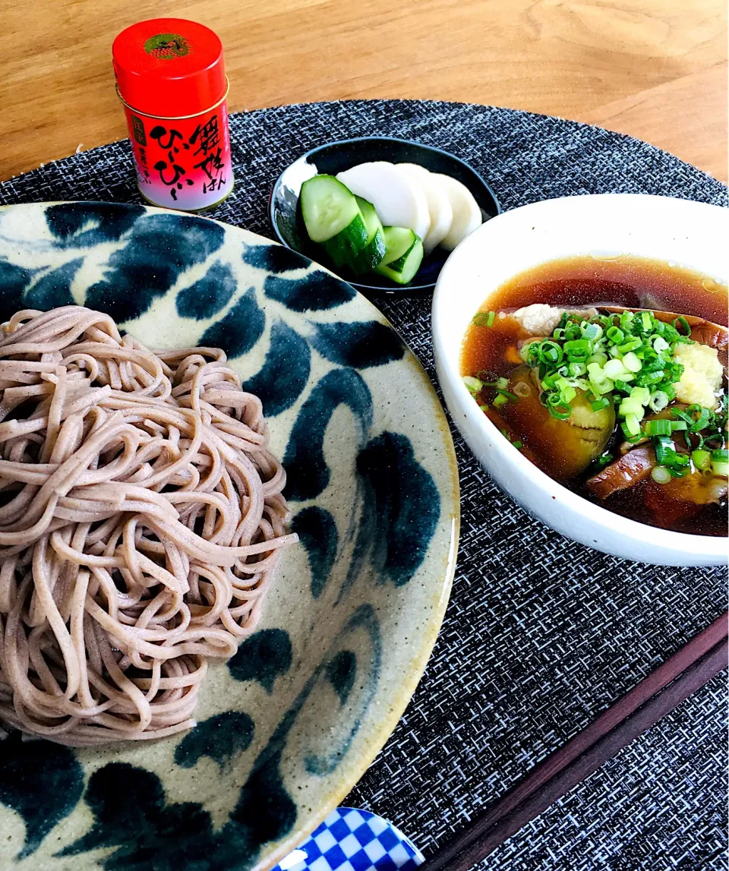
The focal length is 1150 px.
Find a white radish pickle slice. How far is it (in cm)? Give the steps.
Position in the image: (389, 194)
Edges: (351, 167), (430, 224)
Apparent size = √((430 - 351)² + (224 - 167)²) = 97 px
True size ≈ 3.8 cm
Distance from the camera = focal length · true size / apparent size = 1150 · 3.8 / 97 = 45.1 cm
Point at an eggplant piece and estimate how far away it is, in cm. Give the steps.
Position in the image: (554, 432)
Edges: (507, 389), (598, 456)
Apparent size = √((598 - 507)² + (456 - 389)²) = 113 px
True size ≈ 3.8 cm
Distance from the camera = focal length · true size / apparent size = 1150 · 3.8 / 113 = 38.7 cm
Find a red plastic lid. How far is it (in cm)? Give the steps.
Position in the image: (169, 67)
Edges: (112, 54), (225, 78)
Apparent size = √((225 - 112)² + (78 - 54)²) = 116 px
True size ≈ 4.2 cm
Distance from the camera = focal length · true size / apparent size = 1150 · 4.2 / 116 = 41.6 cm
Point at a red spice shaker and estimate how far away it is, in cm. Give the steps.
Position in the image: (176, 111)
Edges: (159, 18), (194, 210)
Apparent size = √((194 - 159)² + (210 - 18)²) = 195 px
True size ≈ 7.2 cm
Distance from the camera = focal length · true size / apparent size = 1150 · 7.2 / 195 = 42.5 cm
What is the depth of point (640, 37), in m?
0.59
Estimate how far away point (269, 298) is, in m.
0.40
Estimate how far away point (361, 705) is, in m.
0.33
